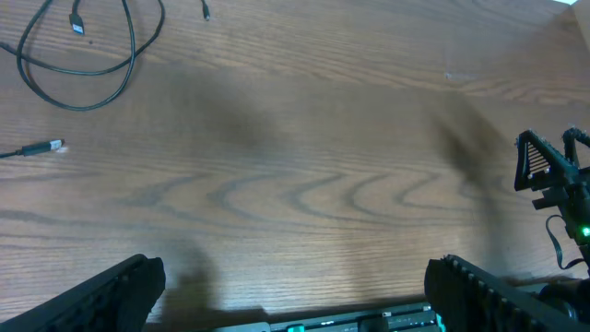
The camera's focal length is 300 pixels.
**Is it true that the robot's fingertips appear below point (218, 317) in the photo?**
no

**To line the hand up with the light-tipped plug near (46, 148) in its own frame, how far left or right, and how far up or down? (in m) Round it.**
0.33 meters left, 0.08 meters down

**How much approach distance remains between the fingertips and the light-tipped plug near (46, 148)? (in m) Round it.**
0.28 meters

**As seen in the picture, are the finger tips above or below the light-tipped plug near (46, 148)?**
below

